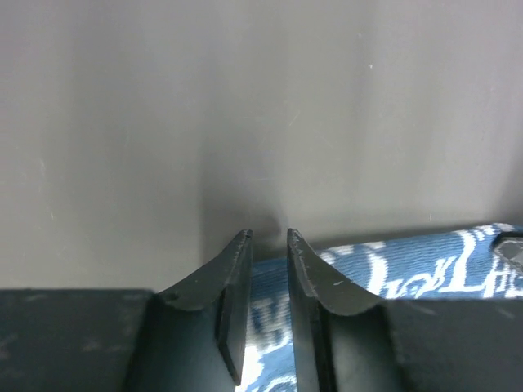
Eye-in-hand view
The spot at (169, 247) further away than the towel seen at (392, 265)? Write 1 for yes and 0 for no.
0

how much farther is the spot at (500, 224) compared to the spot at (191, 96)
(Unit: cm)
8.6

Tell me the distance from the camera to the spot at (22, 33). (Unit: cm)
10.8

